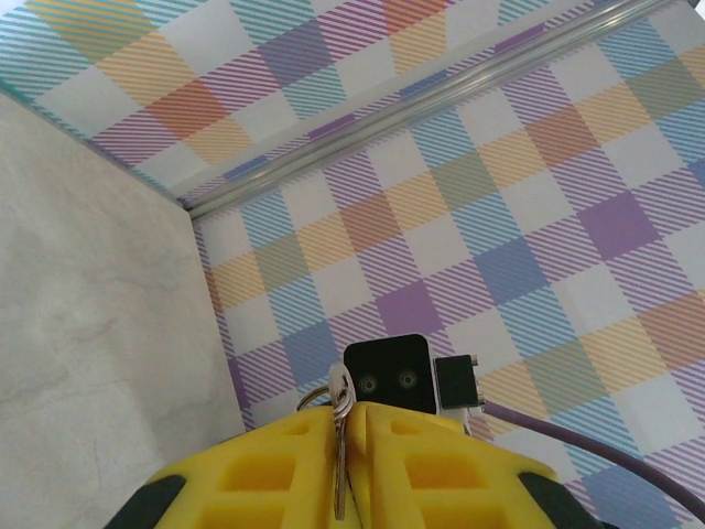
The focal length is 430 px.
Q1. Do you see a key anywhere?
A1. yes

